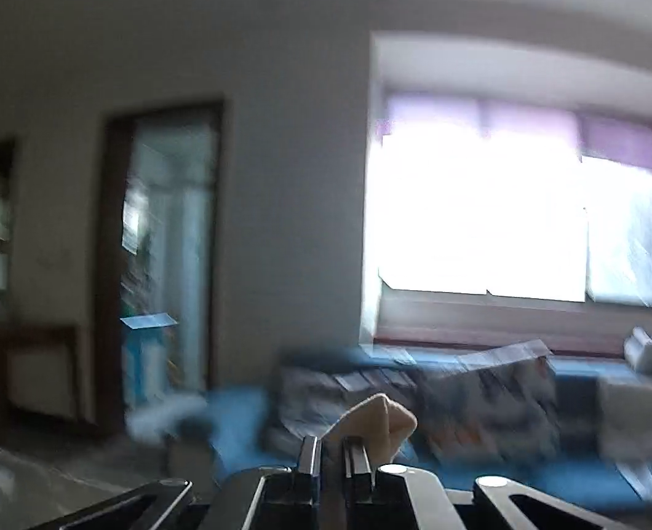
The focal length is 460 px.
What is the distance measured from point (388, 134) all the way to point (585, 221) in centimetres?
147.2

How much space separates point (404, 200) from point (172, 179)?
2.69 m

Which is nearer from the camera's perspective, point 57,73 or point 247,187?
point 247,187

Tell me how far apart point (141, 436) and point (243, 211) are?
5.189 feet

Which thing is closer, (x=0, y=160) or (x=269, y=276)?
(x=269, y=276)

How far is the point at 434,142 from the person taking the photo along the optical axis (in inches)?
117.12

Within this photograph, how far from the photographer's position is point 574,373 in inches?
74.81

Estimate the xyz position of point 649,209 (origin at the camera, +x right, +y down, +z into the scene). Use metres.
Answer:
(2.303, -0.494, 2.670)

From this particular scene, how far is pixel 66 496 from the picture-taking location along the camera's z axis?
601mm

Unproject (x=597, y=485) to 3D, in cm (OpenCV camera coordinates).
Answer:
(105.5, 80.3, 137.3)

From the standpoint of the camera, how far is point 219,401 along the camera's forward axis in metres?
1.74

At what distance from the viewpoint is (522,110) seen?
9.336 ft

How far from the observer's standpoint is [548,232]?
280.8cm

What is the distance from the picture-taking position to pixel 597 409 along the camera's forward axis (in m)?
1.84

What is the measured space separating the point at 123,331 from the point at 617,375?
2.90m

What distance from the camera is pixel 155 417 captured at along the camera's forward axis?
10.050 feet

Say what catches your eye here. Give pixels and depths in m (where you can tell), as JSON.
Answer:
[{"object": "tan garment", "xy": [379, 420]}, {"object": "blue sofa", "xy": [581, 488], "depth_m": 1.371}, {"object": "bright window", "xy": [502, 220]}]

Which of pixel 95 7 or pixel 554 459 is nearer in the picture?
pixel 554 459
